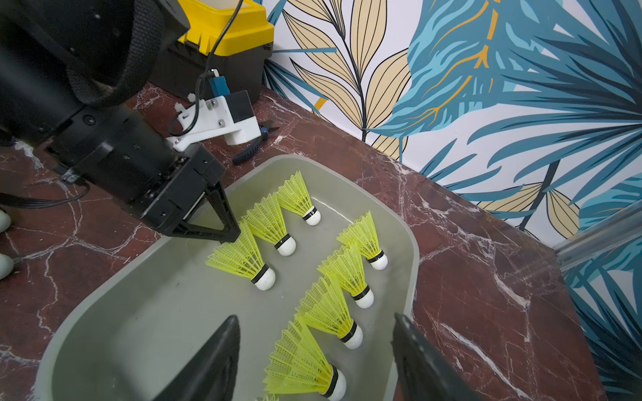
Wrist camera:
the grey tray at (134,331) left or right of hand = left
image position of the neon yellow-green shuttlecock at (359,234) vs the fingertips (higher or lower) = higher
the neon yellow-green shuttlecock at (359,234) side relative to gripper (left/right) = right
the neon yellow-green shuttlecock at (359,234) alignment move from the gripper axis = right by 0.062 m / down by 0.101 m
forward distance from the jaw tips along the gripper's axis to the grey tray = 0.080 m
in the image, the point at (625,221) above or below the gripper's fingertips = above
